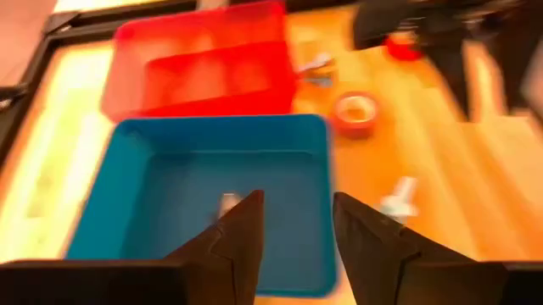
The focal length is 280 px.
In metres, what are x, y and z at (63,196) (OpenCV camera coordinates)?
(-0.279, 0.054, 0.360)

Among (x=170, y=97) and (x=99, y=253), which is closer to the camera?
(x=99, y=253)

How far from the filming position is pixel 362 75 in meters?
0.423

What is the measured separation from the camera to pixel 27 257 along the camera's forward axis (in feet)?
1.052

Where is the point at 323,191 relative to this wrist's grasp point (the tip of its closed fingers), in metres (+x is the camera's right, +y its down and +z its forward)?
(0.050, 0.024, 0.222)

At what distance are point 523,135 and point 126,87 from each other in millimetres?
542

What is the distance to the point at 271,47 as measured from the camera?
0.465 m

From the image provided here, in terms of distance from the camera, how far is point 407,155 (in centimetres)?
34.8

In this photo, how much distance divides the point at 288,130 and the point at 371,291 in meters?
0.261

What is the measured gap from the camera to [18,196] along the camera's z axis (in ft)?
1.196

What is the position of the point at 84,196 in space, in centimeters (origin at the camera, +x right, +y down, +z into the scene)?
(-24.9, 5.4, 35.7)

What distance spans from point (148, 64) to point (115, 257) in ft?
1.037

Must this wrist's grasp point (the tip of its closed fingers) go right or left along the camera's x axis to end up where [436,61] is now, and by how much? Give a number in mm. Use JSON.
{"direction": "right", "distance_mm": 116}

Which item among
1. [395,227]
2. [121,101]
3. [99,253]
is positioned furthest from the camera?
[121,101]

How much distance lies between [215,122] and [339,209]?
24.8cm

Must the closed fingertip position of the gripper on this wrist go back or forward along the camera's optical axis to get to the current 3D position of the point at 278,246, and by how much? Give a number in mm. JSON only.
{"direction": "forward", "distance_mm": 194}

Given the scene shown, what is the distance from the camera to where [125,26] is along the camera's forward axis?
0.423 metres

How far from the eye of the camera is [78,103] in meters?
0.443

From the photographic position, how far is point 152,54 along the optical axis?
18.31 inches

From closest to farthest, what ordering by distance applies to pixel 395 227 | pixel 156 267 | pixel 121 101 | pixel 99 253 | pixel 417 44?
pixel 156 267 → pixel 395 227 → pixel 417 44 → pixel 99 253 → pixel 121 101

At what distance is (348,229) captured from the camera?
8.8 centimetres

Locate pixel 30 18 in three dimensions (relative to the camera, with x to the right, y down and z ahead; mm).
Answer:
(-497, -280, 556)

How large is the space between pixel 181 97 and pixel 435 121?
0.372m

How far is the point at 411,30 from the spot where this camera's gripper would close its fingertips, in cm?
17.6

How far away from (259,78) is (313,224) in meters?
0.246

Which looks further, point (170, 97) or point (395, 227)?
point (170, 97)

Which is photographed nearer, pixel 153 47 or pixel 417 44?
pixel 417 44
